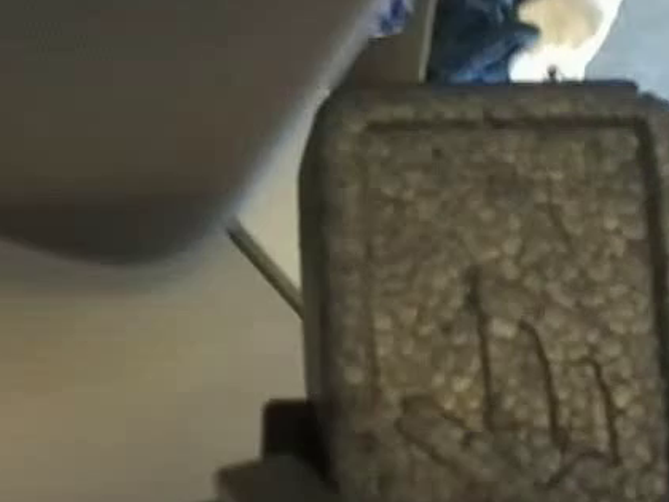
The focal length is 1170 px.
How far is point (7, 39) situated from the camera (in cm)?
33.0

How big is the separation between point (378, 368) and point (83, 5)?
0.23 metres

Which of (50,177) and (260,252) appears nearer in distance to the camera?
(50,177)

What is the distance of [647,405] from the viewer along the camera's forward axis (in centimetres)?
14.3

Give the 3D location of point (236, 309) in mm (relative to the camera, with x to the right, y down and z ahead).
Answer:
(-42, 26, 501)

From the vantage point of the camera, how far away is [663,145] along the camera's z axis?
14.9 cm

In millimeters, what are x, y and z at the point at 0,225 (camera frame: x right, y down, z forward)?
(-107, -8, 369)

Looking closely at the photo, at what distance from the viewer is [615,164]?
0.15m

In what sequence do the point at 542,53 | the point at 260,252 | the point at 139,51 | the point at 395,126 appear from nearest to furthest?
1. the point at 395,126
2. the point at 139,51
3. the point at 260,252
4. the point at 542,53

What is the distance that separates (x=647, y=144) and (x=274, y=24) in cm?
24.1

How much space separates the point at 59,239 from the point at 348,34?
0.12 m

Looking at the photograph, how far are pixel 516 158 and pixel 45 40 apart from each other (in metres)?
0.22

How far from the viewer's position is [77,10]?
33.7 cm

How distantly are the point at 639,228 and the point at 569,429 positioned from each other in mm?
27

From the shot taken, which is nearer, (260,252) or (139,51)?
(139,51)

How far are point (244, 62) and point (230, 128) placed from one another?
25mm

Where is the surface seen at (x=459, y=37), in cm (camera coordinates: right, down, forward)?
(11.6, -19.9, 111.1)

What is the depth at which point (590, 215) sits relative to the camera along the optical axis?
0.15m

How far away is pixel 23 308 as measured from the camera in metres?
0.46

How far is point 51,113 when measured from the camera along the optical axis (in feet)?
1.16

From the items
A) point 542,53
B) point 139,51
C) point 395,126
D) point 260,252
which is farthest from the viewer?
point 542,53

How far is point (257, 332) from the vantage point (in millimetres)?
500
